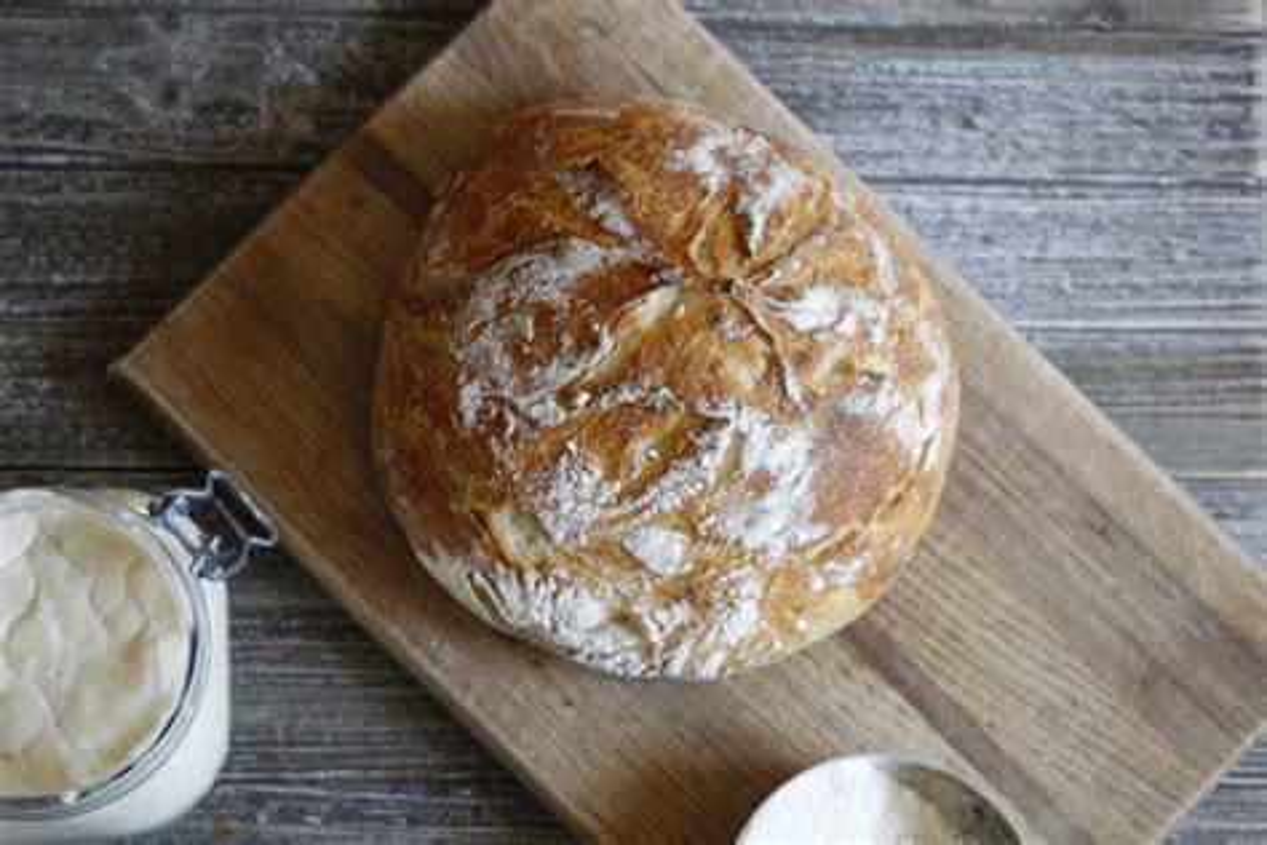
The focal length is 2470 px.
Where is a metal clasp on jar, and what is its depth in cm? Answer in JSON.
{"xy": [215, 525], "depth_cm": 98.5}
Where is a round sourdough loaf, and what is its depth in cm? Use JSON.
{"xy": [658, 391], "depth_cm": 88.2}
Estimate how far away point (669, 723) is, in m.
0.966
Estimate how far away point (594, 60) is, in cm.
98.6
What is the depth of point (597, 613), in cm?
90.6
